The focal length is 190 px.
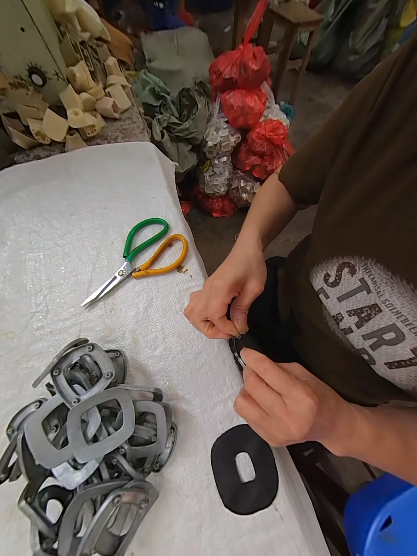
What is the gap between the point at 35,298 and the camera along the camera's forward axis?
30.6cm

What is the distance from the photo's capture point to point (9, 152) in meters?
0.410

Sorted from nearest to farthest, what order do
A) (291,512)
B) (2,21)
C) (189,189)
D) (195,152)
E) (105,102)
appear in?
(291,512) < (2,21) < (105,102) < (195,152) < (189,189)

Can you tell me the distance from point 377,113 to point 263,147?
3.139 ft

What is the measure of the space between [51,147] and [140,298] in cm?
42.4

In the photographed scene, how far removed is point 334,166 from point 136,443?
1.302 feet

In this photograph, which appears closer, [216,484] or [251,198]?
[216,484]

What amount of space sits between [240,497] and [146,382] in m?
0.174

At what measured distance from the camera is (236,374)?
27.0cm

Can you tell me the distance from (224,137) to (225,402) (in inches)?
44.42

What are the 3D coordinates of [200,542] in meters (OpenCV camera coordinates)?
(-0.009, 0.298, 0.211)

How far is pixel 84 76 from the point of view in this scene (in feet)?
1.301

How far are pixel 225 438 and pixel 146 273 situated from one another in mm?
259

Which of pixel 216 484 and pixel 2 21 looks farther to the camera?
pixel 2 21

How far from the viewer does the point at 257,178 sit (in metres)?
1.076

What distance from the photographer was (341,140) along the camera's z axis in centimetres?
20.3

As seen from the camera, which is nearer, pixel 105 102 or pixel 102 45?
pixel 105 102

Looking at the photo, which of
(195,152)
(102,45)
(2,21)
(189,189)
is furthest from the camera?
(189,189)

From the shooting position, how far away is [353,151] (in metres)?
0.193

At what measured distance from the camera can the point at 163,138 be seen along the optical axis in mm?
826

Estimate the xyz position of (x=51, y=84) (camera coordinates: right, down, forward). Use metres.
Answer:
(-0.317, -0.390, 0.378)

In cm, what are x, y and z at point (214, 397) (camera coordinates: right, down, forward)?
(0.8, 16.5, 25.9)

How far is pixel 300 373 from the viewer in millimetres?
190
